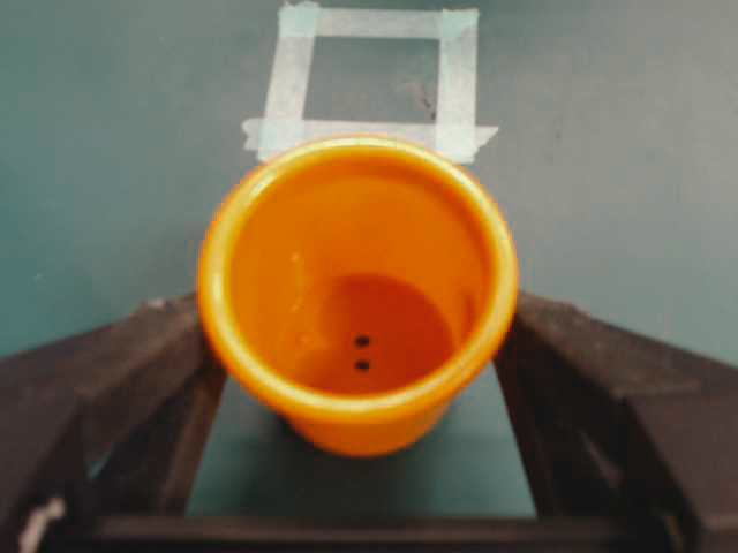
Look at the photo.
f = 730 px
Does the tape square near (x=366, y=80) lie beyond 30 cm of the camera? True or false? False
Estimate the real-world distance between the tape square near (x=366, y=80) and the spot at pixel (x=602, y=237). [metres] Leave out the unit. 0.083
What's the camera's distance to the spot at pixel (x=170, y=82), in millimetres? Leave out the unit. 220
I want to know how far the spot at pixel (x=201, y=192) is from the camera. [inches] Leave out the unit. 7.9
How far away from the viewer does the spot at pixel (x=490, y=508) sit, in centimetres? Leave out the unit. 15.8
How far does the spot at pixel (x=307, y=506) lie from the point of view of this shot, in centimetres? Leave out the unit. 16.0
